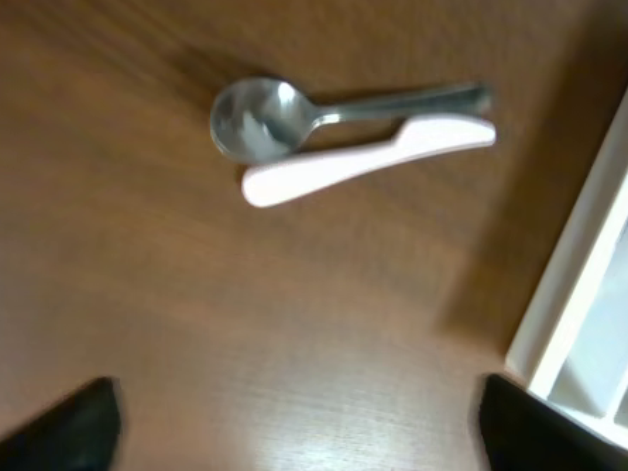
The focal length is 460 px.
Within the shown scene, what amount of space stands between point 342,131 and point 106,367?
0.588ft

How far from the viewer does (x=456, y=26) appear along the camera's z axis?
28.0 cm

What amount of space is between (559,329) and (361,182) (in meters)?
0.158

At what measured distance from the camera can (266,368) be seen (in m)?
0.269

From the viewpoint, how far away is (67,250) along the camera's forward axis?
0.708ft

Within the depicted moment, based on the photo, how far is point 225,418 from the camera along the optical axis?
0.865 ft

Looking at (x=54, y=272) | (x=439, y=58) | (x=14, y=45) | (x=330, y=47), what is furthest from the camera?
(x=439, y=58)

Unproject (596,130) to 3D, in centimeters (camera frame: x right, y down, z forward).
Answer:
(20.9, -7.8, 34.3)

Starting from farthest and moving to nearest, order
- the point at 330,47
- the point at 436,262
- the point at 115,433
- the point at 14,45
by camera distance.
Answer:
the point at 436,262 → the point at 330,47 → the point at 14,45 → the point at 115,433

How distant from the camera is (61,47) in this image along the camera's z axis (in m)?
0.201

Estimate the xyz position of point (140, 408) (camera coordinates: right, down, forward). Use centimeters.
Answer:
(-9.4, 9.3, 24.3)

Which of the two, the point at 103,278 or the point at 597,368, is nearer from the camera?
the point at 103,278

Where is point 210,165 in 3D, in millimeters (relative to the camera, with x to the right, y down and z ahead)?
(-53, -36, 236)

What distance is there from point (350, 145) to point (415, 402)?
0.602ft

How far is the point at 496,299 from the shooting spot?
13.08 inches

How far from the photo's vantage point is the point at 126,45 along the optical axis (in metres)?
0.211

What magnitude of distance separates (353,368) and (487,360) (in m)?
0.113

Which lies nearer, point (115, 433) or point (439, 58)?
point (115, 433)

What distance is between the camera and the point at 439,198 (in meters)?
0.297

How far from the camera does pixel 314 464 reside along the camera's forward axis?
294 mm

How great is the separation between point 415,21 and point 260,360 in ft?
0.714

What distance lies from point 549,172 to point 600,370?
154 mm

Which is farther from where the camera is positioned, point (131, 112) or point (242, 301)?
point (242, 301)
